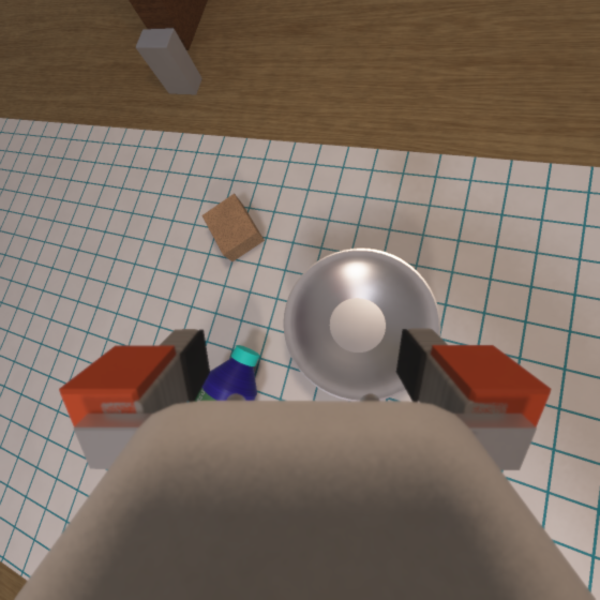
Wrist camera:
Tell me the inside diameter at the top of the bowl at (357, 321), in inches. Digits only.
6
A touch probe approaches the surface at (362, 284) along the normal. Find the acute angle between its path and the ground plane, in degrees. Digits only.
59
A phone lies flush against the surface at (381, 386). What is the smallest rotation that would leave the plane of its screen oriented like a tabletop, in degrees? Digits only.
49
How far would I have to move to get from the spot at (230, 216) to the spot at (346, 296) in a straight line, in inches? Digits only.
7
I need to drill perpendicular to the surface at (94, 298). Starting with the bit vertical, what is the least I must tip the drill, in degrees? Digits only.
0
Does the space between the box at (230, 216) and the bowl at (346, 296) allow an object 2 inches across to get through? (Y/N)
Y.
